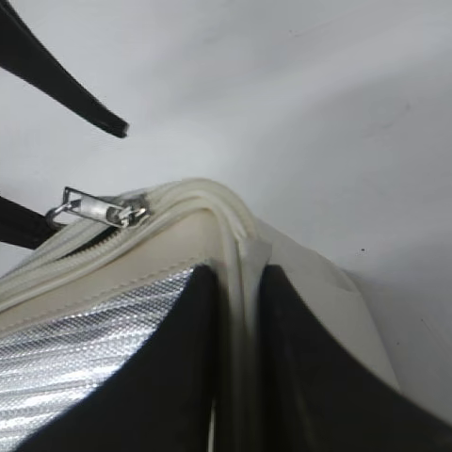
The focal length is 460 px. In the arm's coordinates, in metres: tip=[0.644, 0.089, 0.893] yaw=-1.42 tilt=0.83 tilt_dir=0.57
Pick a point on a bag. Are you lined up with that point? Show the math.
Bag: pixel (169, 325)
Spot straight below the gripper: (333, 328)
Offset right in the picture ≈ 0.000 m
Offset up in the picture ≈ -0.007 m
Picture right, in the arm's axes = (cos(yaw), sin(yaw)) = (cos(-1.42), sin(-1.42)) = (0.150, -0.989)
Picture up, in the arm's axes = (-sin(yaw), cos(yaw)) = (0.989, 0.150)
Move = offset right × picture right + offset up × picture up = 0.000 × (0.150, -0.989) + (-0.007) × (0.989, 0.150) = (-0.007, -0.001) m
New position = tip + move = (0.644, 0.089) + (-0.007, -0.001) = (0.637, 0.088) m
Length of the move = √((-0.007)² + (-0.001)²) = 0.007 m
Lined up (within 0.02 m)? 0.007 < 0.02, so yes
